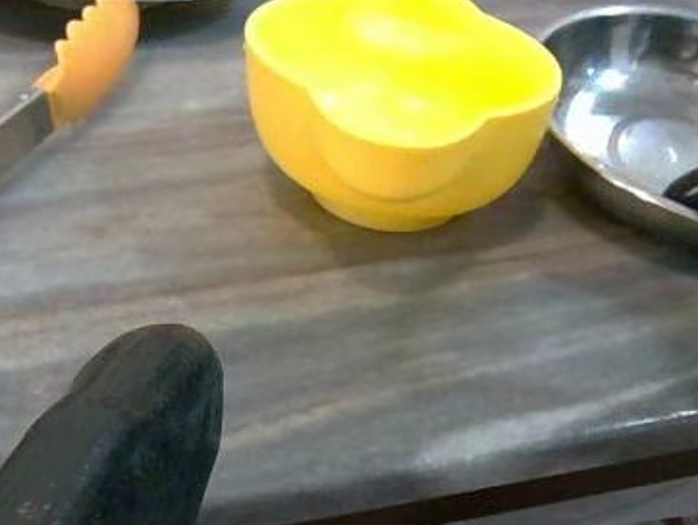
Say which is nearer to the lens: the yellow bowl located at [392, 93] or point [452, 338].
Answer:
point [452, 338]
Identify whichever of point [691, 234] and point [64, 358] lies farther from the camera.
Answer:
point [691, 234]
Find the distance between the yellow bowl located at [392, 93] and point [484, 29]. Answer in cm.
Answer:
4.3
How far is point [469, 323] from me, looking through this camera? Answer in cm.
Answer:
24.2
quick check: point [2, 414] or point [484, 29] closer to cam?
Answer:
point [2, 414]
